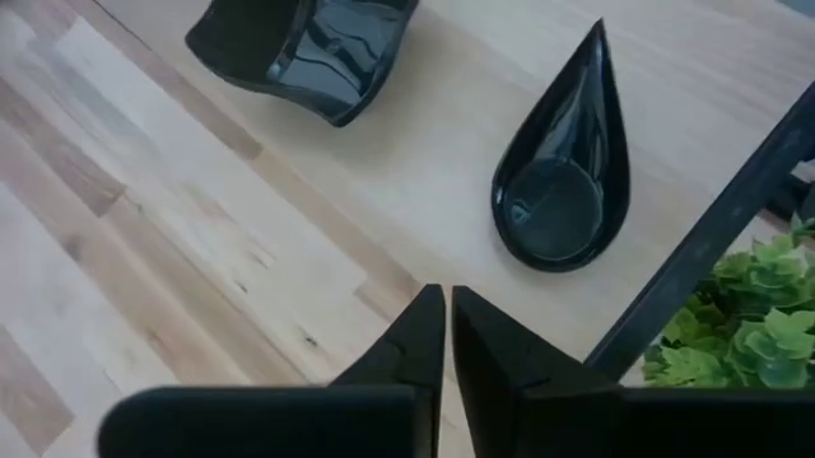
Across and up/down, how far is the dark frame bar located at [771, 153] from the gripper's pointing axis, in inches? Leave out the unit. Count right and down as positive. +5.3, -1.1
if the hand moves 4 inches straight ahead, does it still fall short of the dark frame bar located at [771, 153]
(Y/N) N
